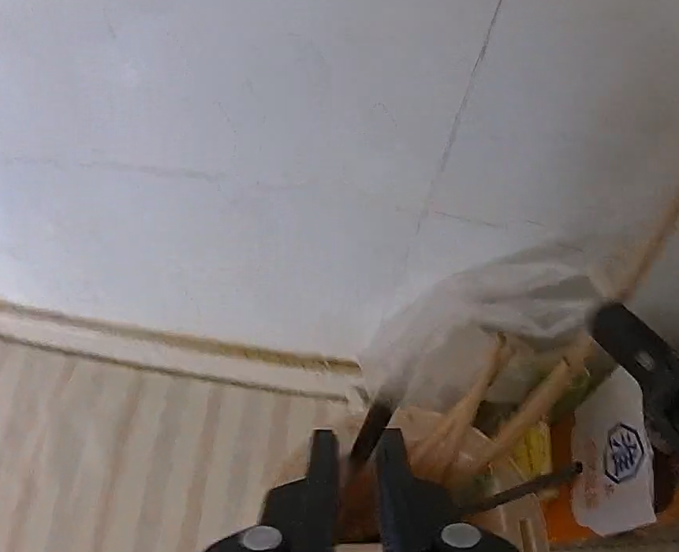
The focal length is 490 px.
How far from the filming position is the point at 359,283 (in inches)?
13.33

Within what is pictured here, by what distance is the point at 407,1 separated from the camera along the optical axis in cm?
19.1

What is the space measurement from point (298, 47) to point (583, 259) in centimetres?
22.5

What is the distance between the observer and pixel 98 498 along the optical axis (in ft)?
1.117

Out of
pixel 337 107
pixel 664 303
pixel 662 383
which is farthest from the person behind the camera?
pixel 664 303

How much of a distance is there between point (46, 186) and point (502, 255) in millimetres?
311

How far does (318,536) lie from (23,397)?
0.440 meters

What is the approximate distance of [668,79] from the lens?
194mm

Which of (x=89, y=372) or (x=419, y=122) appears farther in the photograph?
(x=89, y=372)

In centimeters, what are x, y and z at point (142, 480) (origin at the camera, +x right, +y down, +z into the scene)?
(-16.8, 17.0, 35.9)

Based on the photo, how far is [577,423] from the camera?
326 millimetres

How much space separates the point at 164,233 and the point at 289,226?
88 mm

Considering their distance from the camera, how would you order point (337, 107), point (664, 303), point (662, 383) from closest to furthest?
1. point (662, 383)
2. point (337, 107)
3. point (664, 303)

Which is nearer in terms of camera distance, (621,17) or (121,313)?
(621,17)

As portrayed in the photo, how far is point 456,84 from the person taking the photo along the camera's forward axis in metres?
0.221

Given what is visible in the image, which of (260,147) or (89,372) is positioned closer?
(260,147)

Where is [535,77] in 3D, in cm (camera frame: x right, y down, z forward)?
(9.5, -9.9, 21.1)

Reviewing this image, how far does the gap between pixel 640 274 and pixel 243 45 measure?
29.7 centimetres

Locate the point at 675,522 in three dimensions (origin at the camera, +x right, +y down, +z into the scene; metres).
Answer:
(0.295, 0.209, 0.308)

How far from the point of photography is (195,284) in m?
0.353

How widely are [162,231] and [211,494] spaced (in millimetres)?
215

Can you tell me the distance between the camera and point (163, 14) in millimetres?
199

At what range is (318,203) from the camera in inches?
11.28
